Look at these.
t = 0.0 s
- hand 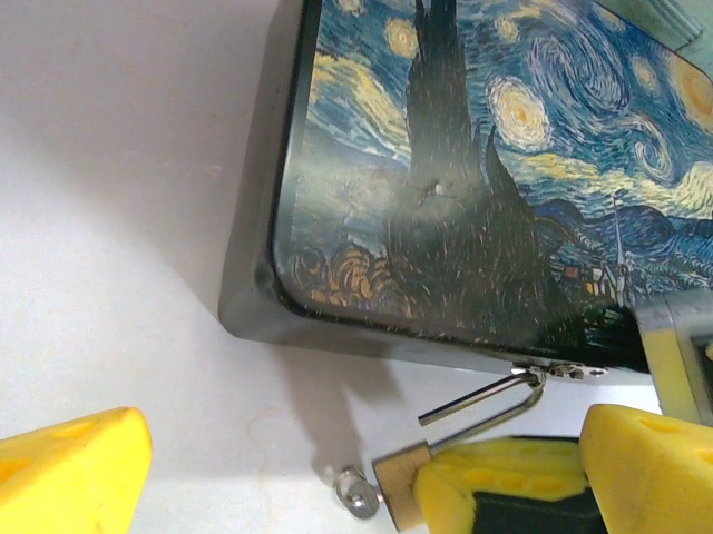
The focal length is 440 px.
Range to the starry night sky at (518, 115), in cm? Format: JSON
{"value_cm": 17}
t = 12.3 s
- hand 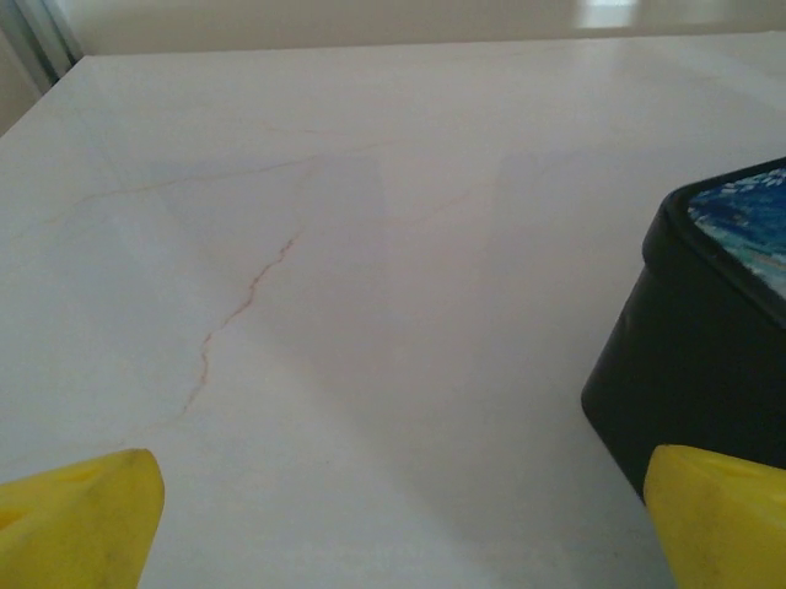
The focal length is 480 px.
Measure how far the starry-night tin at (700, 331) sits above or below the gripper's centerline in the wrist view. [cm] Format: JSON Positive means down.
{"down_cm": -2}
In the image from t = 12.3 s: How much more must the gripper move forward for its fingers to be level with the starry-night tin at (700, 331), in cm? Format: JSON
{"value_cm": 2}
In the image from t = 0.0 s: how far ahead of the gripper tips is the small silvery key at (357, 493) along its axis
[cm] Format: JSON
{"value_cm": 6}
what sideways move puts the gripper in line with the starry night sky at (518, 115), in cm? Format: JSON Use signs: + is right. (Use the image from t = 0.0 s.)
{"right_cm": 6}
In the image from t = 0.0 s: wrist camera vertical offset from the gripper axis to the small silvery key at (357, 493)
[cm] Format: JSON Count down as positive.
{"down_cm": 10}
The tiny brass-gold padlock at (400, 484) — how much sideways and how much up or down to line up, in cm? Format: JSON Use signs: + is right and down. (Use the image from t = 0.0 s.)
{"right_cm": 2, "down_cm": 8}
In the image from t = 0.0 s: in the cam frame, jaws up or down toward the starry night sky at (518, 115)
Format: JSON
{"value": "up"}
